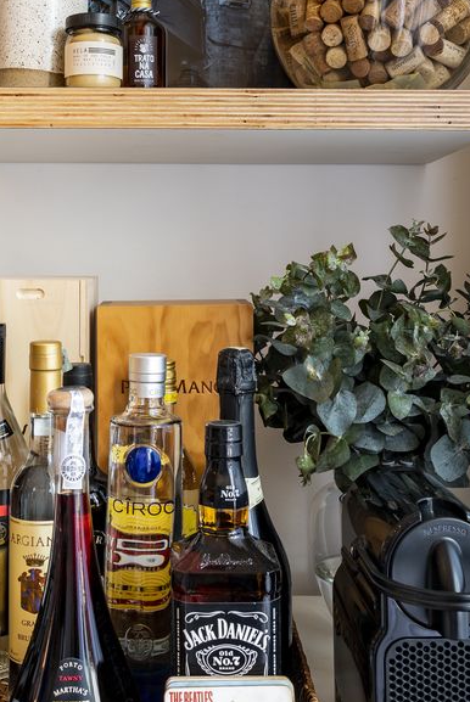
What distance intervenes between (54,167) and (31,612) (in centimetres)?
60

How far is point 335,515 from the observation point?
3.78 feet

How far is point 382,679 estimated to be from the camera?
73 centimetres

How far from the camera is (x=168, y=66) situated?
3.71 feet

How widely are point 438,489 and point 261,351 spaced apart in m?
0.35

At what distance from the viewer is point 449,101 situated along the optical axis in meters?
0.91

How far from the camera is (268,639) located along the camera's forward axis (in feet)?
2.46

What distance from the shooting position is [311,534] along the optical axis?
3.87 feet

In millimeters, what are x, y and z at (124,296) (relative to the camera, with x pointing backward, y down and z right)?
(-1198, -78, -156)

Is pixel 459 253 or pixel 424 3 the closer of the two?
pixel 424 3

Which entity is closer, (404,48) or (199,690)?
(199,690)

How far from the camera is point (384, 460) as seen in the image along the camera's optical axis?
3.12 ft

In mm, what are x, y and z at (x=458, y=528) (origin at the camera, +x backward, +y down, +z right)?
(-735, 146, 185)

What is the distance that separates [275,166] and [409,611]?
2.21ft

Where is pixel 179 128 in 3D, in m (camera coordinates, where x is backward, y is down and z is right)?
(-0.90, -0.24, -0.06)

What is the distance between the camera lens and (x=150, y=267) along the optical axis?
1197 mm

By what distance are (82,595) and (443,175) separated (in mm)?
777

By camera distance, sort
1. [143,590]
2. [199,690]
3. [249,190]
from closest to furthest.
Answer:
[199,690], [143,590], [249,190]

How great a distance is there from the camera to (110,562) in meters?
0.87

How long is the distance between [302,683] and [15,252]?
674mm

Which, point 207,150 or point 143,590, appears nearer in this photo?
point 143,590

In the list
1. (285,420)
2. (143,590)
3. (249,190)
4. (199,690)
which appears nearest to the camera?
(199,690)

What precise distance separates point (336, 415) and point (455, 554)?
0.21m
